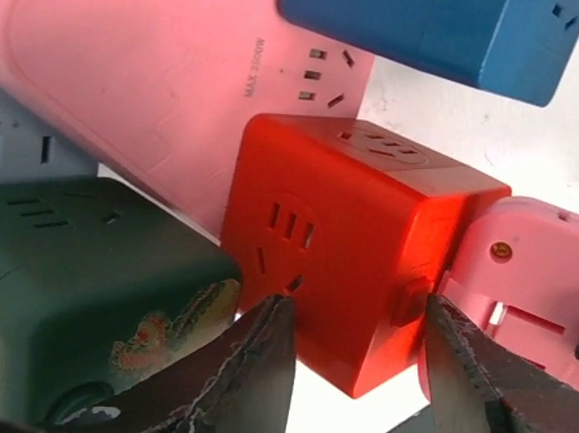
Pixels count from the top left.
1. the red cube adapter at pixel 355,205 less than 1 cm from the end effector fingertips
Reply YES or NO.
NO
